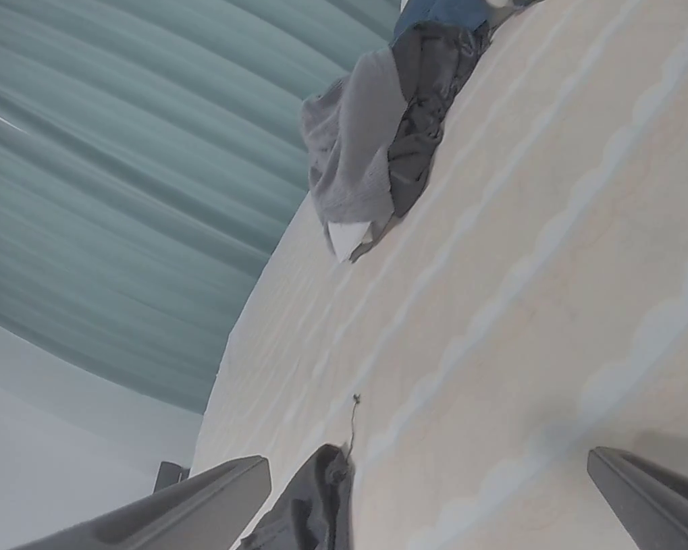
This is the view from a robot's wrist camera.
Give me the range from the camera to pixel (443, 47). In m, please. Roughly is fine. Somewhere near 0.36m.
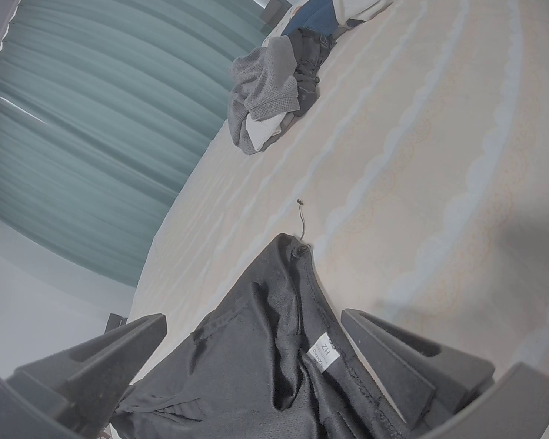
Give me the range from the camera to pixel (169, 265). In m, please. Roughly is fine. Somewhere near 0.55m.
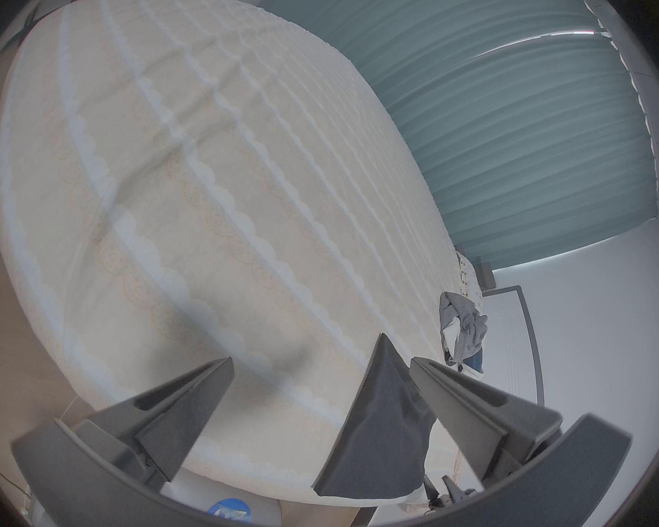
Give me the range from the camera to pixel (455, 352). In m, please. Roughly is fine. Somewhere near 0.50m.
